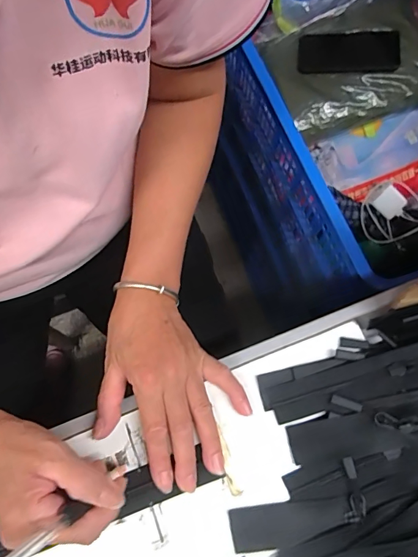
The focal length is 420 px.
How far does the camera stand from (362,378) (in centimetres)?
35.4

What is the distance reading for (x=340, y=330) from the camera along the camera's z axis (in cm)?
38.5

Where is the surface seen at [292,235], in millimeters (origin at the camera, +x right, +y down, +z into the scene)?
(153, -78, 789)

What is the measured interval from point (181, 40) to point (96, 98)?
84mm

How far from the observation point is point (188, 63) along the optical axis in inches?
13.27

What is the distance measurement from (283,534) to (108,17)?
376 millimetres

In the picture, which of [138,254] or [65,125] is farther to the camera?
[138,254]

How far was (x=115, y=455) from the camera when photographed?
344mm

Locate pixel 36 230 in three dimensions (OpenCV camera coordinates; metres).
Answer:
(-0.150, -0.041, 0.355)

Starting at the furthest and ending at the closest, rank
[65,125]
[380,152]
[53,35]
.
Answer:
[380,152]
[65,125]
[53,35]

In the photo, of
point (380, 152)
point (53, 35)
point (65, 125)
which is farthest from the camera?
point (380, 152)

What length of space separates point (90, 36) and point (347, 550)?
39.4 centimetres

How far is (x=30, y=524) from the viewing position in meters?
0.258

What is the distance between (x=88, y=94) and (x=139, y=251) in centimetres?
14.8

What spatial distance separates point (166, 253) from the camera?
37.8 centimetres

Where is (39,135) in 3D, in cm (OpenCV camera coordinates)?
(-11.1, -9.4, 27.0)

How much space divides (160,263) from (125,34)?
184 mm

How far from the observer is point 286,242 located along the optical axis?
803mm

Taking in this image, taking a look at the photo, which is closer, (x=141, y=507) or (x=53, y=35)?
(x=53, y=35)

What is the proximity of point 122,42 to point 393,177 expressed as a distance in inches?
26.18

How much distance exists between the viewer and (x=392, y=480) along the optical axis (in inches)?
13.03

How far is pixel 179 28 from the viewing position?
0.287 meters
